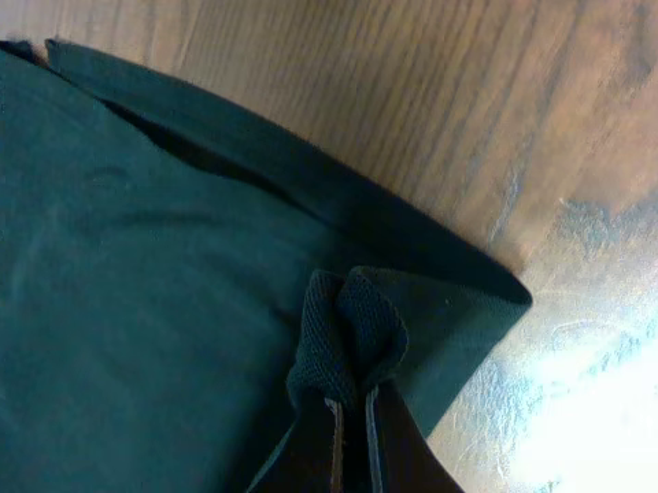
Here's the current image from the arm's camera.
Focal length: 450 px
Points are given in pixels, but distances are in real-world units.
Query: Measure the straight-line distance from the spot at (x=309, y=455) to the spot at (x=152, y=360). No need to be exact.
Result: 20 cm
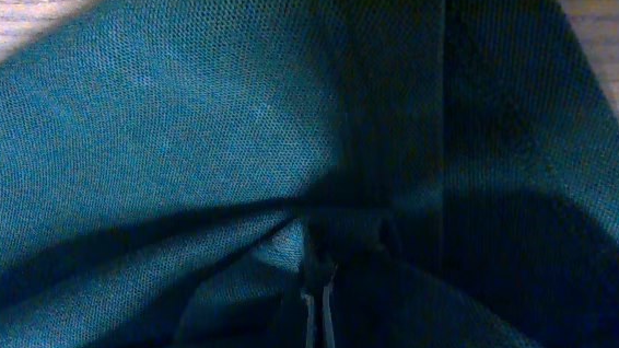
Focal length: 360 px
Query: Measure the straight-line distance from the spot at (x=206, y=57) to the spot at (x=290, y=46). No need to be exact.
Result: 2 cm
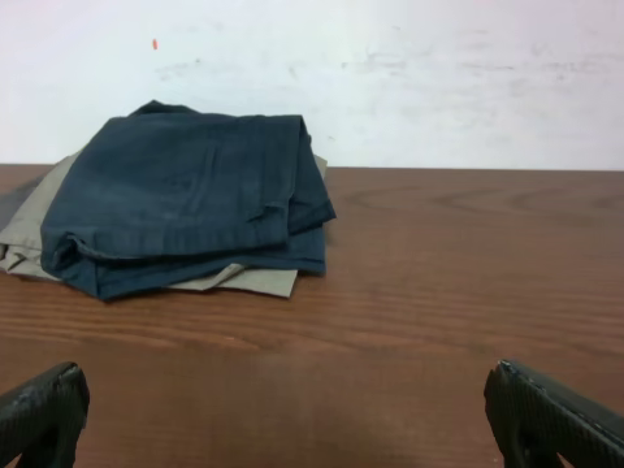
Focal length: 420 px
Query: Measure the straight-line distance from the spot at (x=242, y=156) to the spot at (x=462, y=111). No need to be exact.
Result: 31 cm
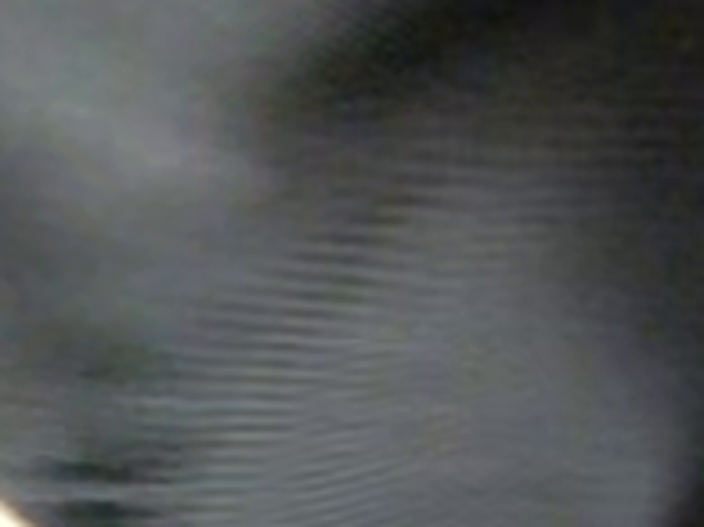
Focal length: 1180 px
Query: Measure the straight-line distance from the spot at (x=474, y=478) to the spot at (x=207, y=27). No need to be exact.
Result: 5 cm
